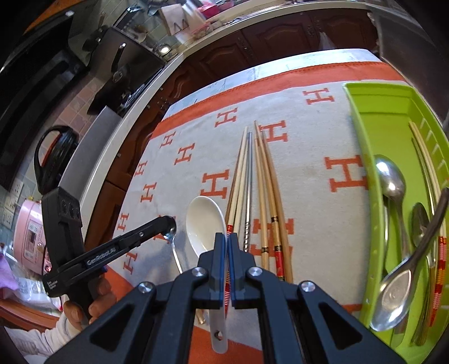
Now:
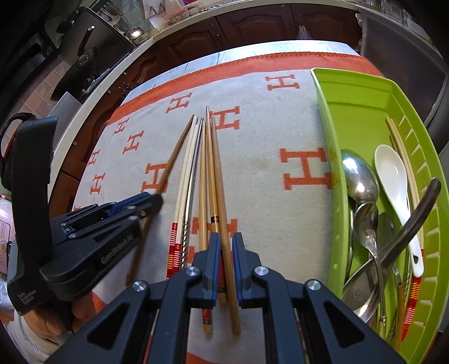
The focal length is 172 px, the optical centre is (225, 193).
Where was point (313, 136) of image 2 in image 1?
[351, 144]
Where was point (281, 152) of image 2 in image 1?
[325, 160]
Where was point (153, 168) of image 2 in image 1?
[210, 177]
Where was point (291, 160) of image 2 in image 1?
[335, 166]
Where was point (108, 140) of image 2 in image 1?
[155, 152]
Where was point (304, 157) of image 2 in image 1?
[345, 164]
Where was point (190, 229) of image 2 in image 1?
[251, 229]
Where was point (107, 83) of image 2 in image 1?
[146, 98]
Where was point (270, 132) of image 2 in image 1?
[315, 143]
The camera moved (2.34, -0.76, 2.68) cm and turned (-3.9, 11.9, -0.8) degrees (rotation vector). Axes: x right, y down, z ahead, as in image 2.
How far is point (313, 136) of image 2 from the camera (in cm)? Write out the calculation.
Match in image 1: (351, 144)
Lens distortion: too large to triangulate
Estimated depth ≈ 15.4 cm
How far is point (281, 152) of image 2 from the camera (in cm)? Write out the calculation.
Match in image 1: (325, 160)
Lens distortion: too large to triangulate
Estimated depth ≈ 16.0 cm
